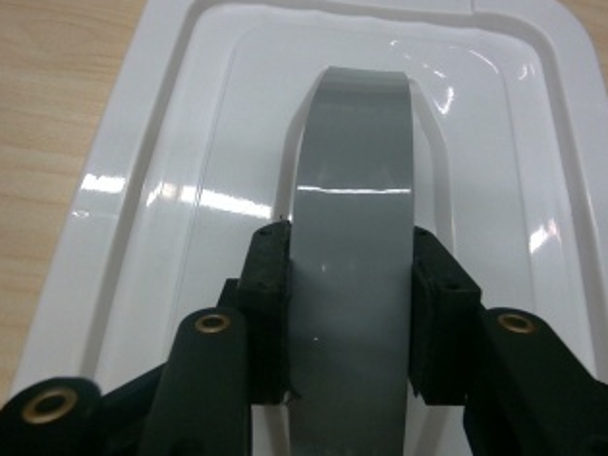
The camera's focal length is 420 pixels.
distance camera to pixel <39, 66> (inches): 6
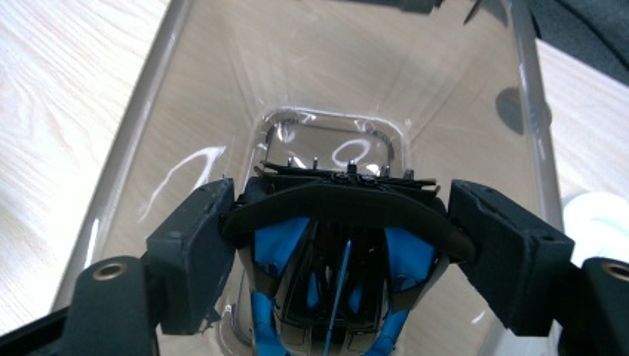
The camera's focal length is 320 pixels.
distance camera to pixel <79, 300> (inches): 2
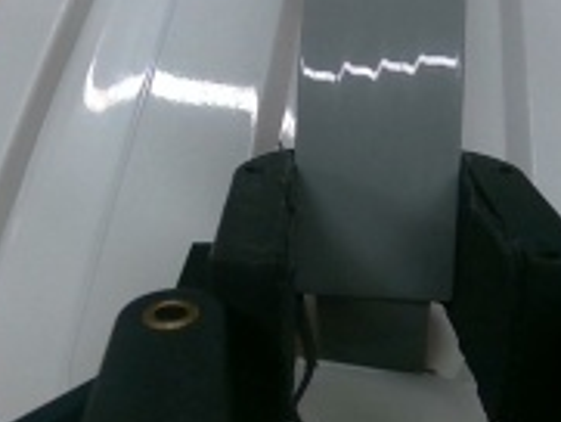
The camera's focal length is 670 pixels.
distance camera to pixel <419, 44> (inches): 4
